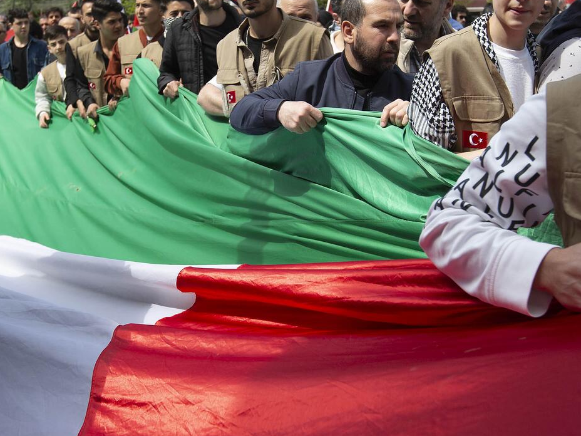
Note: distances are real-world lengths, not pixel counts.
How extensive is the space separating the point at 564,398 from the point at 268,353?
0.83m

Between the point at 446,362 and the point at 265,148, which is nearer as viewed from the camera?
the point at 446,362

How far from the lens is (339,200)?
3969 mm

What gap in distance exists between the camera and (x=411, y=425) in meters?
1.91

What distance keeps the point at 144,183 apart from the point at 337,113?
4.74 feet

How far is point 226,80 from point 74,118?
1.28 metres

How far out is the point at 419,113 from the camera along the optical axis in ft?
12.3

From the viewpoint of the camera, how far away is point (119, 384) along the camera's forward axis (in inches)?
104

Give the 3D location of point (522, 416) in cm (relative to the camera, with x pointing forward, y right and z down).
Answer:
(180, 44, 37)

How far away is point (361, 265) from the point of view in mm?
2472

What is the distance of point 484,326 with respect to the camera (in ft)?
6.88

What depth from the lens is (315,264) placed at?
266 cm

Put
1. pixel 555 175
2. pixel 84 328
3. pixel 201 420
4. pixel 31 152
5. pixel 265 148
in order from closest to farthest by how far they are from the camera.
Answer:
1. pixel 555 175
2. pixel 201 420
3. pixel 84 328
4. pixel 265 148
5. pixel 31 152

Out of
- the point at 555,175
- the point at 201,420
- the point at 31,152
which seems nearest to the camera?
the point at 555,175

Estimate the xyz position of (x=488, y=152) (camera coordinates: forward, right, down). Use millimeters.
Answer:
(1986, 411, -136)

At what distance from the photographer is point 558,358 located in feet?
6.02

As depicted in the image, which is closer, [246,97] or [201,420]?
[201,420]

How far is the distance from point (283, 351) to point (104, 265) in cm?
146

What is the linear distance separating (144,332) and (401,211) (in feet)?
4.27

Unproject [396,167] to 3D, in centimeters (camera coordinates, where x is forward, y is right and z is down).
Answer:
(378, 42, -20)

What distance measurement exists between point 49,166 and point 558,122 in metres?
4.75

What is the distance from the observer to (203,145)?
15.5 feet

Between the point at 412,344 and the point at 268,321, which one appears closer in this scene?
the point at 412,344
